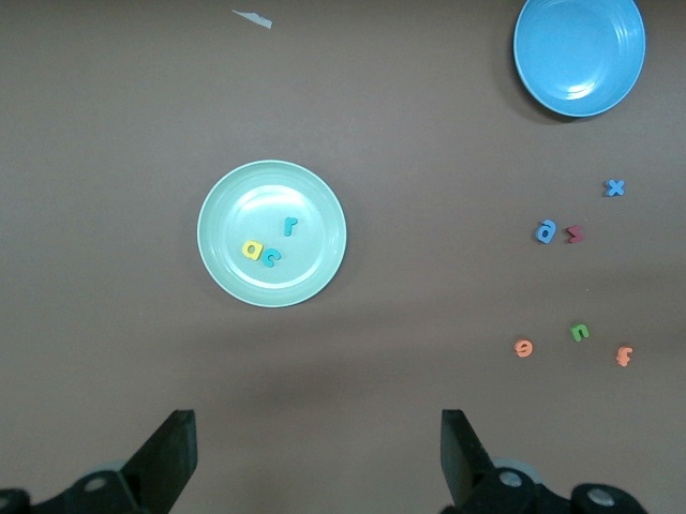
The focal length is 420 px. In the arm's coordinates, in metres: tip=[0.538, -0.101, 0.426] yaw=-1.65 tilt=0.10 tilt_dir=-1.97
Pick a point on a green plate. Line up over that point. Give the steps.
Green plate: at (253, 203)
Spot straight below the gripper: (311, 270)
Offset right in the picture ≈ -0.077 m
Offset up in the picture ≈ 0.094 m
Picture right, in the arm's axes = (cos(yaw), sin(yaw)) = (cos(-1.65), sin(-1.65)) = (-0.079, -0.997)
Picture up, in the arm's axes = (-sin(yaw), cos(yaw)) = (0.997, -0.079)
Move = offset right * picture right + offset up * picture up = -0.077 * (-0.079, -0.997) + 0.094 * (0.997, -0.079) = (0.100, 0.069) m
Target = tip + move = (0.538, -0.101) + (0.100, 0.069) = (0.638, -0.032) m
Distance to move = sqrt(0.100^2 + 0.069^2) = 0.121 m
Lined up to begin with (within 0.02 m)? 0.121 >= 0.02, so no
